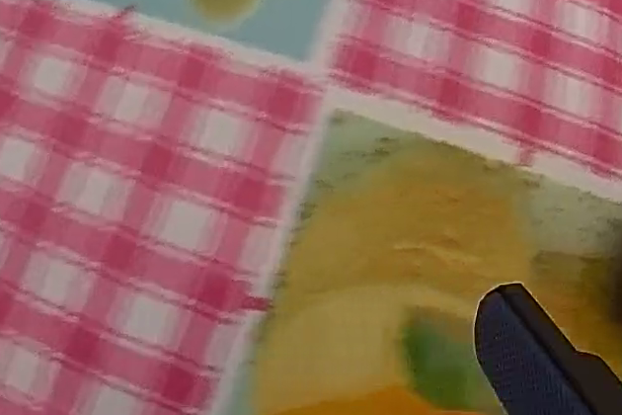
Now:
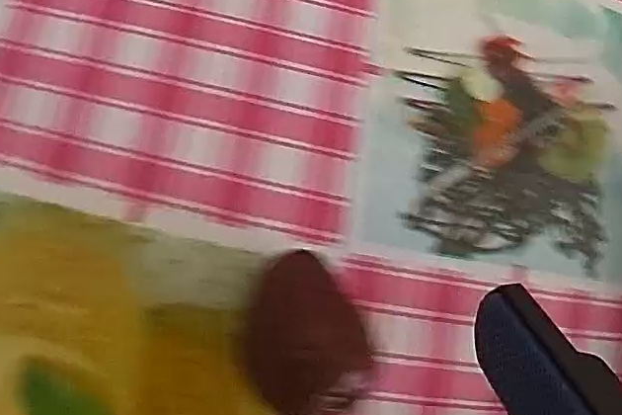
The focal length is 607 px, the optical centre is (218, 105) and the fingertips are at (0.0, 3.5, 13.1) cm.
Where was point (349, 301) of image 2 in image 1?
out of view
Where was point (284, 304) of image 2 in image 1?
out of view
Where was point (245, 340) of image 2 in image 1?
[613, 291]
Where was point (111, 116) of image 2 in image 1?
[491, 56]
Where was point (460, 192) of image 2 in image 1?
out of view
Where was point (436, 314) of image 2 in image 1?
out of view
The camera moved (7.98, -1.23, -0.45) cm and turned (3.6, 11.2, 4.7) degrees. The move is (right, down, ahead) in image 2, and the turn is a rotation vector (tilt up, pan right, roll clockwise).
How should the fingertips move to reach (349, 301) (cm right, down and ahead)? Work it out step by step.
In image 1: out of view, so can't triangulate
Depth by eye ≈ 14.9 cm
Right of the camera ≈ 3.4 cm
Down from the camera ≈ 5.1 cm
From the fingertips = (right, down, depth) - fingertips = (3.4, 5.1, 14.9) - (0.0, 3.5, 13.1) = (3.4, 1.6, 1.8) cm
Would closing now pinch that exact spot? no
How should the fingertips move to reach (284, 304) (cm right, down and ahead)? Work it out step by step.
In image 1: out of view, so can't triangulate
Depth by eye ≈ 14.6 cm
Right of the camera ≈ 1.7 cm
Down from the camera ≈ 5.0 cm
From the fingertips = (right, down, depth) - fingertips = (1.7, 5.0, 14.6) - (0.0, 3.5, 13.1) = (1.7, 1.5, 1.5) cm
Would closing now pinch that exact spot? no
